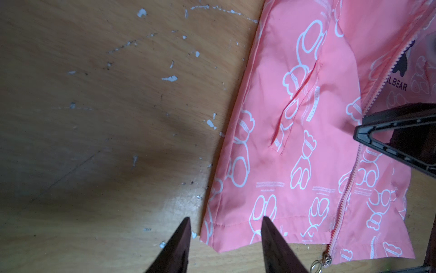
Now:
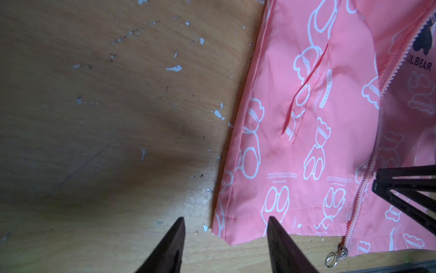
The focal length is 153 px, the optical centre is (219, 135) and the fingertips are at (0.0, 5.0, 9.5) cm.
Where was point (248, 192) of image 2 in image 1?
[236, 200]
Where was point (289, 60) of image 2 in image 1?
[279, 76]
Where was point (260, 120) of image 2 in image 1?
[250, 131]
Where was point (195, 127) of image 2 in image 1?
[188, 135]
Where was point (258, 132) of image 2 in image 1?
[248, 143]
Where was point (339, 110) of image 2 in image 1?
[324, 124]
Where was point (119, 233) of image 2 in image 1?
[105, 240]
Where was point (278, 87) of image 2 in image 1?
[269, 100]
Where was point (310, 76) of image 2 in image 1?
[298, 92]
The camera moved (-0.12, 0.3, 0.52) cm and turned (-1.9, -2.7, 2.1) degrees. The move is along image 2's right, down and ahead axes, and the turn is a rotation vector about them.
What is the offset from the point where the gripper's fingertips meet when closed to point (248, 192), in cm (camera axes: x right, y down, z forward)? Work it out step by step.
Match in image 1: (236, 200)
Lens distortion: small
With the camera's turn undone = (236, 200) rotated by (1.9, 2.7, -2.1) degrees = (245, 194)
Shift in x = 245 - 248 = -3 px, too small to triangulate
Depth ~ 14.5 cm
Right of the camera ~ 2.7 cm
Down from the camera ~ 5.0 cm
Offset = (right, down, depth) - fingertips = (2.7, 5.0, 14.5) - (0.0, 5.0, 9.5) = (2.7, 0.0, 5.0) cm
Is that point where the fingertips would close? no
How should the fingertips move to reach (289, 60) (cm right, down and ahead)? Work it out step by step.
Match in image 1: (279, 76)
Lens distortion: small
With the camera's turn undone = (279, 76) rotated by (1.9, 2.7, -2.1) degrees = (286, 66)
Shift in y = 66 - 60 = 6 px, too small to triangulate
Depth ~ 13.8 cm
Right of the camera ~ 6.3 cm
Down from the camera ~ -6.4 cm
Offset = (right, down, depth) - fingertips = (6.3, -6.4, 13.8) - (0.0, 5.0, 9.5) = (6.3, -11.4, 4.3) cm
Is that point where the fingertips would close? no
